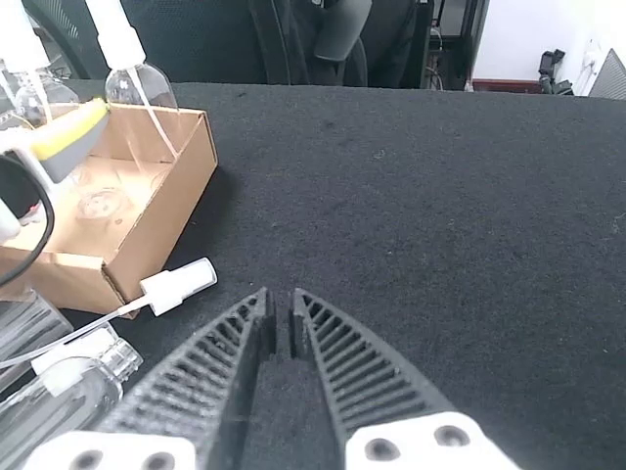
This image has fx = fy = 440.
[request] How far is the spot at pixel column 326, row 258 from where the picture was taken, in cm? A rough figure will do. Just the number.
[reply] 28
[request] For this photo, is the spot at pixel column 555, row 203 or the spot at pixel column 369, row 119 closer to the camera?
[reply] spot at pixel column 555, row 203
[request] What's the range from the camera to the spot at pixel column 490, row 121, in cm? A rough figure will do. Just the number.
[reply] 37
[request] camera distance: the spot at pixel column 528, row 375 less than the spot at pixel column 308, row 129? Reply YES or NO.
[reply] YES.
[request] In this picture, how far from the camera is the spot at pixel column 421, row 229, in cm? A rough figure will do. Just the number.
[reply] 29
